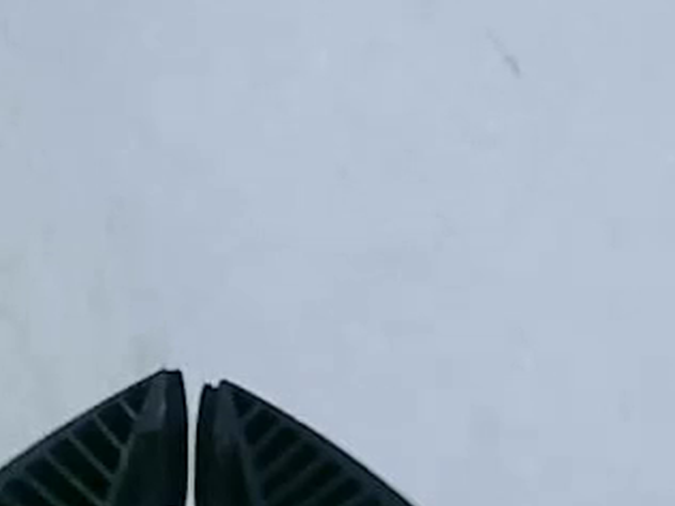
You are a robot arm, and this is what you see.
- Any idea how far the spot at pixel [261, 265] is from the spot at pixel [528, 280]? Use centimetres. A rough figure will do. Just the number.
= 8
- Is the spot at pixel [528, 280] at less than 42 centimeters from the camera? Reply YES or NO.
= YES
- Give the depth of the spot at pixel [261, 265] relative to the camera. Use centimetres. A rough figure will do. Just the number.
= 27
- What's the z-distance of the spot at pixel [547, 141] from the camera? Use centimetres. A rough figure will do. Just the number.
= 30
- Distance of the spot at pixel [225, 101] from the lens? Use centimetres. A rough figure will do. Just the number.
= 29
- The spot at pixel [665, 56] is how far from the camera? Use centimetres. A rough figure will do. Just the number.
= 33
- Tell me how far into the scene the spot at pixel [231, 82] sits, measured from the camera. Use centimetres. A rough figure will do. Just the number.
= 30
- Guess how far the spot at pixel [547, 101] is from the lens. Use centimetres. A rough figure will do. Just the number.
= 31
